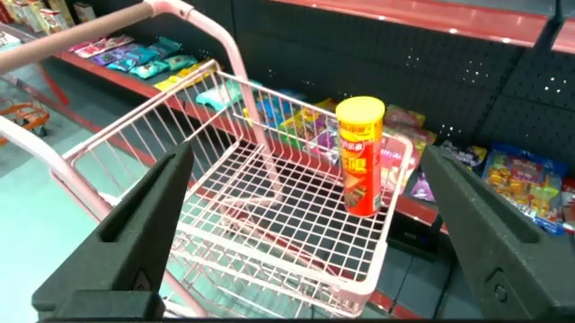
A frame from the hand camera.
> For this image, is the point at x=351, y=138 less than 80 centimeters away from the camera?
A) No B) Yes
B)
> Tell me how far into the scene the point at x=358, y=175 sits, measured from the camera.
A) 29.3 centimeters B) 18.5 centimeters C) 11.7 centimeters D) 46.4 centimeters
D)
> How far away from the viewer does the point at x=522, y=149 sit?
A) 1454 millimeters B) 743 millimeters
B)
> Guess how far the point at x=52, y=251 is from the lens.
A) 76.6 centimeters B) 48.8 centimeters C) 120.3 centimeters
C)
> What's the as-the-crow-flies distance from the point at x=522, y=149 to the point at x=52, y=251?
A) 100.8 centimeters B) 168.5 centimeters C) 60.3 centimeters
B)
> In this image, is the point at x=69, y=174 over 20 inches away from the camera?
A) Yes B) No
B)
